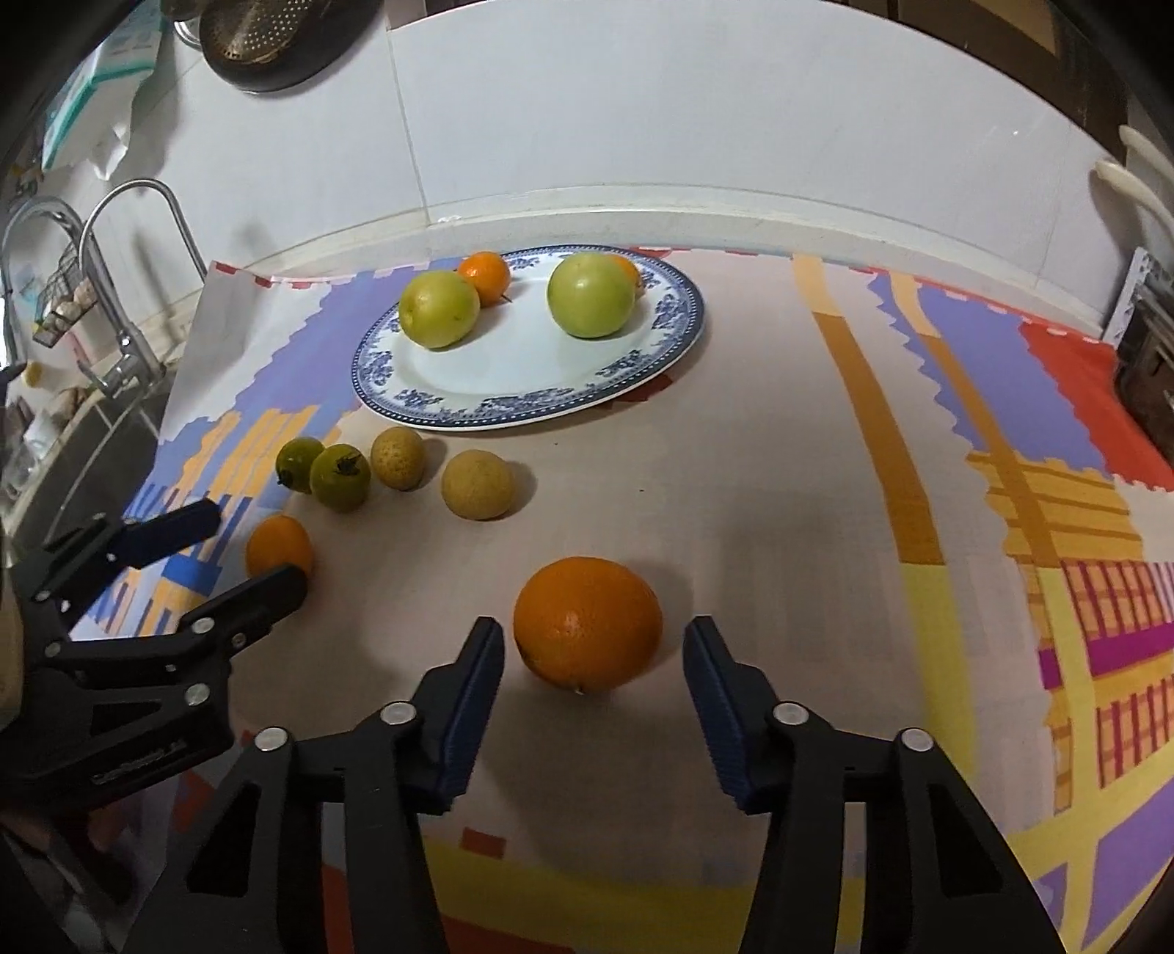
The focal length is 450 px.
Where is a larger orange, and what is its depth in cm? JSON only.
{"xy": [587, 623], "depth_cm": 10.5}
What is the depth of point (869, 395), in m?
0.206
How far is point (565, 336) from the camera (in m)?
0.251
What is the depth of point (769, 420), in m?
0.197
